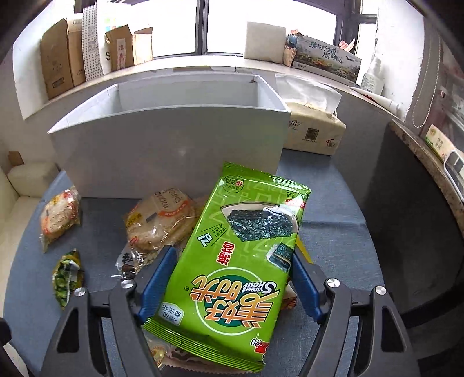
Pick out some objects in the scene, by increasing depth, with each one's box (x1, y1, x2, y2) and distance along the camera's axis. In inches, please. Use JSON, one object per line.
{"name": "white box", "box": [48, 72, 290, 198], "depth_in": 5.9}
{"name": "round packaged cracker", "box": [126, 188, 196, 273], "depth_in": 6.1}

